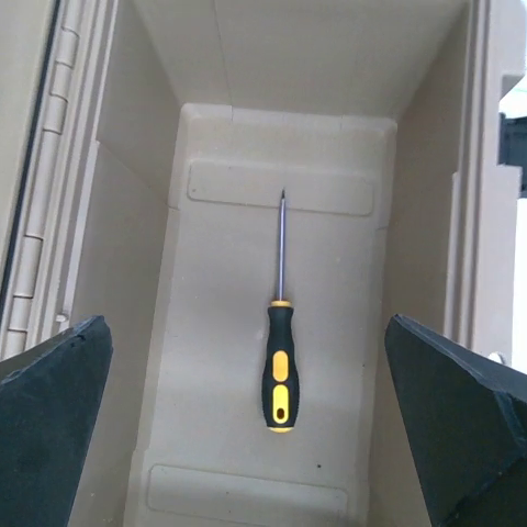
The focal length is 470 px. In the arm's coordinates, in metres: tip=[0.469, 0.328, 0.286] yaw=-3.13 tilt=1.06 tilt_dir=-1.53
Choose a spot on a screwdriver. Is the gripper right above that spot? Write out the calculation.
Screwdriver: pixel (280, 376)
Going straight down, the gripper lands at: (269, 338)
Gap right in the picture ≈ 0.009 m
Gap up in the picture ≈ -0.029 m
Picture right, in the arm's axes = (cos(yaw), sin(yaw)) = (cos(-3.13), sin(-3.13)) = (-1.000, -0.012)
Picture up, in the arm's axes = (-sin(yaw), cos(yaw)) = (0.012, -1.000)
Move = gap right × picture right + gap up × picture up = 0.009 × (-1.000, -0.012) + (-0.029) × (0.012, -1.000) = (-0.009, 0.029) m
Target = tip + move = (0.469, 0.328) + (-0.009, 0.029) = (0.460, 0.357) m
Length of the move = √((-0.009)² + 0.029²) = 0.030 m
Lined up (within 0.02 m)? 0.030 ≥ 0.02, so no
